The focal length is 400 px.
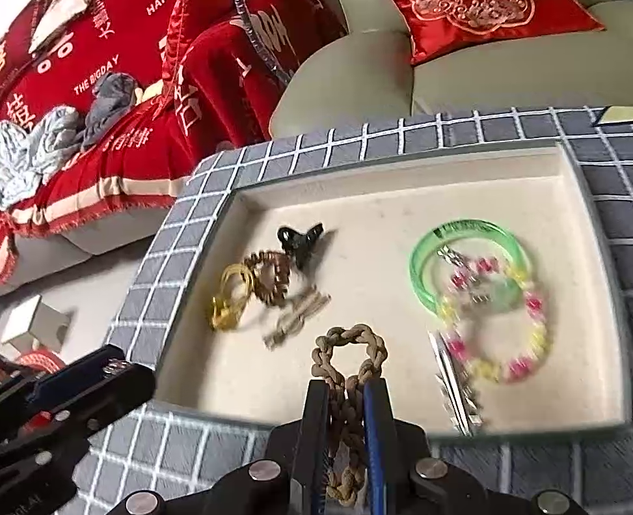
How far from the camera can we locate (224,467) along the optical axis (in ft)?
0.75

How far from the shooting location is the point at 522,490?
0.508ft

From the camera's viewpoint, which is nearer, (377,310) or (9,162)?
(377,310)

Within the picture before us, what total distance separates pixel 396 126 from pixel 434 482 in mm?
374

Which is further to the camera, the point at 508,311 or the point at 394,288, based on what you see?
the point at 394,288

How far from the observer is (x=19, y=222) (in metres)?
1.26

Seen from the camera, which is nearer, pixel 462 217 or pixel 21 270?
pixel 462 217

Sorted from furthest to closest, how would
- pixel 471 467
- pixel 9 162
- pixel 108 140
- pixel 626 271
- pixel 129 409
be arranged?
1. pixel 9 162
2. pixel 108 140
3. pixel 626 271
4. pixel 471 467
5. pixel 129 409

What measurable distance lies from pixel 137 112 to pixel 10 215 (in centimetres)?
75.9

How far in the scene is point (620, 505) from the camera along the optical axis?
0.12 metres

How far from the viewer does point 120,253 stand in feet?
5.20

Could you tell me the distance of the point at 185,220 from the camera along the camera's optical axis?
0.43 m

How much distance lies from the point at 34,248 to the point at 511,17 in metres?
1.73

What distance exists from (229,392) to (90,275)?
1643mm

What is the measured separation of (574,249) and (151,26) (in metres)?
1.57

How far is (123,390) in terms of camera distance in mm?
153

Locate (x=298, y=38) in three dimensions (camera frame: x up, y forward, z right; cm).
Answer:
(67.4, 109.9, -6.3)

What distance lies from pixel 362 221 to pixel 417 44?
60.2 centimetres

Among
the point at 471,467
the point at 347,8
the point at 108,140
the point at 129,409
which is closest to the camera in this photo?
the point at 129,409

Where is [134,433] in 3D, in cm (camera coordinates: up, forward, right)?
(-13.8, 27.7, -14.9)

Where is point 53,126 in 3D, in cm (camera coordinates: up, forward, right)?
(55.3, 131.5, -107.6)

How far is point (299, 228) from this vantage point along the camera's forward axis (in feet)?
1.11

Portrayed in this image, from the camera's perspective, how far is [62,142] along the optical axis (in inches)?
51.26
